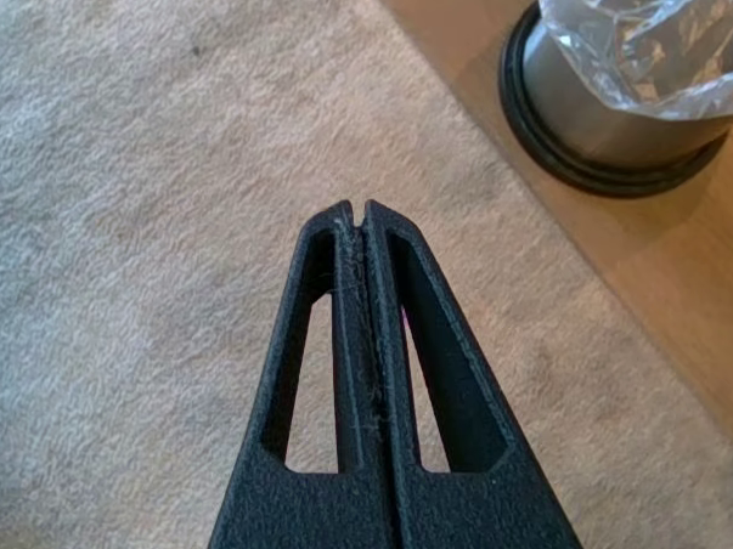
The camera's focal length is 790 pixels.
Query: Say the depth of the spot at pixel 15,493.
A. 65.6 centimeters B. 44.1 centimeters
Result: A
Query: Need depth of the spot at pixel 190,220 from the camera.
A. 150.6 centimeters B. 35.8 centimeters C. 73.4 centimeters D. 308.8 centimeters
Result: C
Query: Tell me the depth offset from the spot at pixel 659,103 to the spot at pixel 569,364.
A. 37.2 centimeters B. 24.5 centimeters
Result: B
